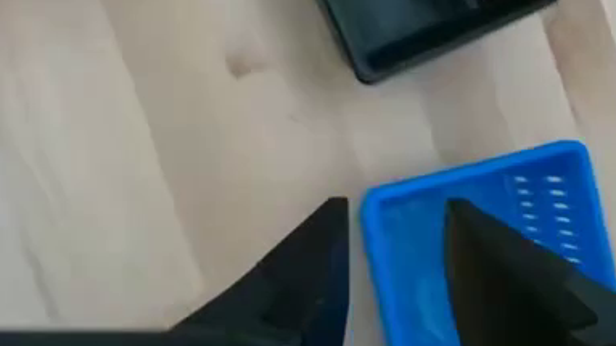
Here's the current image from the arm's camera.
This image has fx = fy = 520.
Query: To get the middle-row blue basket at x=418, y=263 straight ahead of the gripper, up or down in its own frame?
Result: Down
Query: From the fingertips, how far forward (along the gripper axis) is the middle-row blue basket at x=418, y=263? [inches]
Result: Approx. 5.8 inches
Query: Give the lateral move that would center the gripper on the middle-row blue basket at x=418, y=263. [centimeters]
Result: Right 2.5 centimeters
